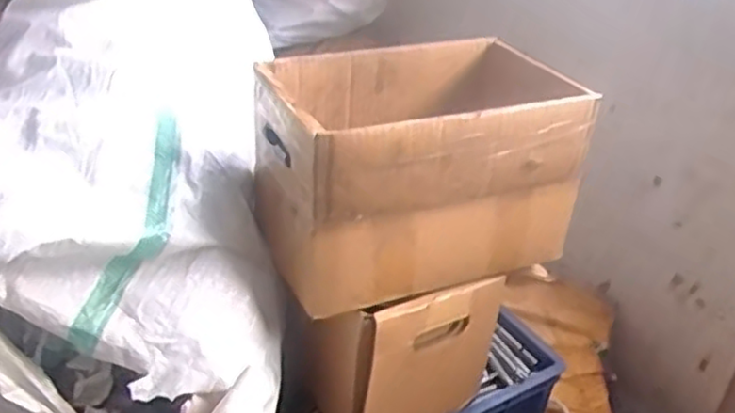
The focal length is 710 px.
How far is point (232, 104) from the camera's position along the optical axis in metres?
0.963

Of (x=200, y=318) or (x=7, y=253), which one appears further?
(x=200, y=318)

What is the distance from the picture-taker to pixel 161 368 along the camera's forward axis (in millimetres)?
631

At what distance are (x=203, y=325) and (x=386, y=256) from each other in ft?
0.600

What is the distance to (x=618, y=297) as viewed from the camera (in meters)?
1.283

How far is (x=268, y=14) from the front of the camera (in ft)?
4.487

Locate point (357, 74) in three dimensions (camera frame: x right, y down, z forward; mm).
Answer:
(-11, -145, 775)

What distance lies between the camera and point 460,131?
2.102 feet

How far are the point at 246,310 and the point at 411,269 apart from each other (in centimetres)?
16.7

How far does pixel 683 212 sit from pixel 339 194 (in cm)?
74.4

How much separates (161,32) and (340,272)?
433 mm

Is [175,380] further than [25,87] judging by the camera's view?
No

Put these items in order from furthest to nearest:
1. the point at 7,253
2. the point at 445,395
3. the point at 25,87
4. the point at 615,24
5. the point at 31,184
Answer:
the point at 615,24 > the point at 445,395 > the point at 25,87 > the point at 31,184 > the point at 7,253

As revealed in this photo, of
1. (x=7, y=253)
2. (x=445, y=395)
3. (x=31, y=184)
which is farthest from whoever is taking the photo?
(x=445, y=395)

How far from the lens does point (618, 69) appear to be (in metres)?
1.163

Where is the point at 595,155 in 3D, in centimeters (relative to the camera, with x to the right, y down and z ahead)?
(39.4, -8.8, 122.3)

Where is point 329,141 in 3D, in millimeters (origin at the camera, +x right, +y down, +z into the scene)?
(-32, -54, 591)

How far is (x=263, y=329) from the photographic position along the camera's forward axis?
2.334ft

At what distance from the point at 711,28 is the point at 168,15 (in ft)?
2.487

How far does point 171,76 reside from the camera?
0.902 m

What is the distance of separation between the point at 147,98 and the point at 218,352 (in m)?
0.272

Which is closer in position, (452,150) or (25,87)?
(452,150)

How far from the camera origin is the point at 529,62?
82.6 cm
